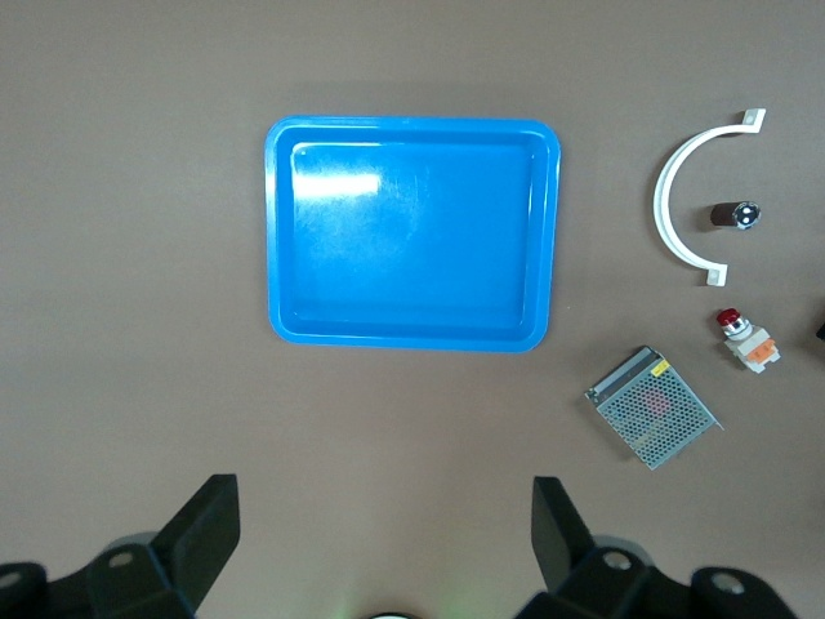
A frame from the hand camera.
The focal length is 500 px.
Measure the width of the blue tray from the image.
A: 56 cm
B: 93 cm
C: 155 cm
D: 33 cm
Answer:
D
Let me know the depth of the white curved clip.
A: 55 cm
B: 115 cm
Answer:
A
